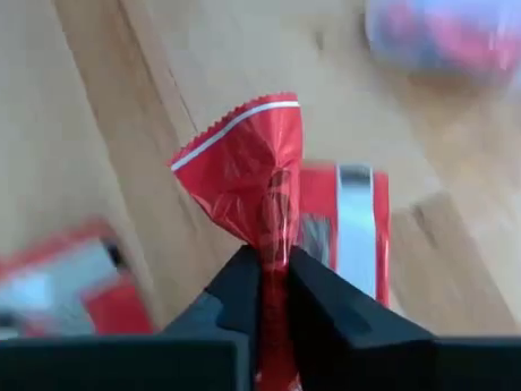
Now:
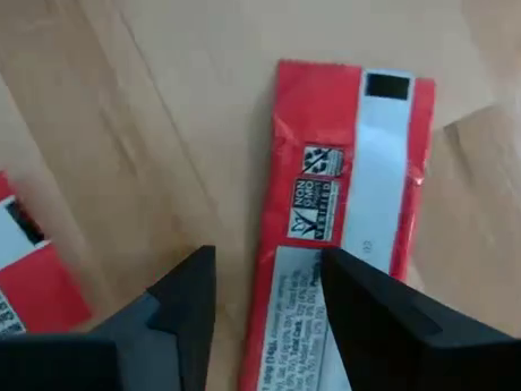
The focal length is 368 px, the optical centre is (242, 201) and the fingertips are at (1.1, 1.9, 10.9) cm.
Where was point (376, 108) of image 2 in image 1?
[353, 191]
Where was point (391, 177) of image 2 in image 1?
[366, 239]
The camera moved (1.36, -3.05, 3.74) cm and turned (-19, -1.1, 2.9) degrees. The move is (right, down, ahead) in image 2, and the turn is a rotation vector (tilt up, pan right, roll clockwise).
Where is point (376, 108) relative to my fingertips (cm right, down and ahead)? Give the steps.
Match in image 1: (353, 191)
Lens distortion: small
Corrected for the turn = (353, 191) rotated by (19, 1.1, -2.9) degrees = (365, 56)
Parallax in y = 56 - 108 = -52 px
Pixels from centre = 56 - 201 = -145 px
Depth = (focal length * move down - pixels from centre * move ahead) / parallax = (368 * (-3.05) - (-145) * 3.74) / (-52) = (-1122.4 - (-542.3)) / (-52) = -580.1 / (-52) = 11.2 cm
Right of the camera = (x - centre x) * depth / focal length = (376 - 242) * 11.2 / 368 = 4.1 cm
Down from the camera = (y - centre y) * depth / focal length = (108 - 201) * 11.2 / 368 = -2.8 cm
From the fingertips = (right, down, depth) - fingertips = (4.1, -2.8, 11.2) - (1.1, 1.9, 10.9) = (3.0, -4.7, 0.3) cm
Between the fingers? no
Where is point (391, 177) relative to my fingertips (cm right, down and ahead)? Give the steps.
Match in image 1: (366, 239)
Lens distortion: small
Corrected for the turn = (366, 239) rotated by (19, 1.1, -2.9) degrees = (376, 108)
Parallax in y = 108 - 177 = -69 px
Pixels from centre = 108 - 201 = -93 px
Depth = (focal length * move down - pixels from centre * move ahead) / parallax = (368 * (-3.05) - (-93) * 3.74) / (-69) = (-1122.4 - (-347.82)) / (-69) = -774.58 / (-69) = 11.2 cm
Right of the camera = (x - centre x) * depth / focal length = (391 - 242) * 11.2 / 368 = 4.5 cm
Down from the camera = (y - centre y) * depth / focal length = (177 - 201) * 11.2 / 368 = -0.7 cm
From the fingertips = (right, down, depth) - fingertips = (4.5, -0.7, 11.2) - (1.1, 1.9, 10.9) = (3.4, -2.6, 0.3) cm
Between the fingers? no
